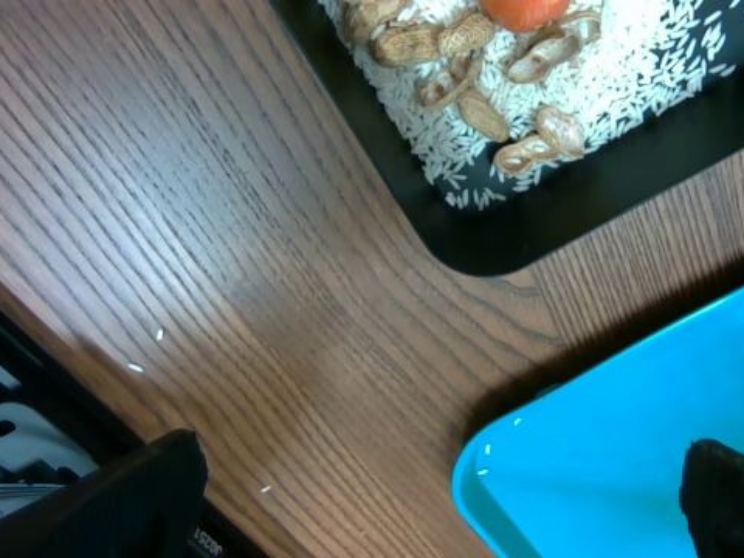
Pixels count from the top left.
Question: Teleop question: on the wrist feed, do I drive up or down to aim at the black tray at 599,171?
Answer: up

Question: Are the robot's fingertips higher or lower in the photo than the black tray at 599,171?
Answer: Lower

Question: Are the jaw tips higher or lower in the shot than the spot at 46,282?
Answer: Lower

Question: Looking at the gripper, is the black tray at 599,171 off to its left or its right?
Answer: right

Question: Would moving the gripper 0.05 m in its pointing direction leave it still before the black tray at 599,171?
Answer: Yes

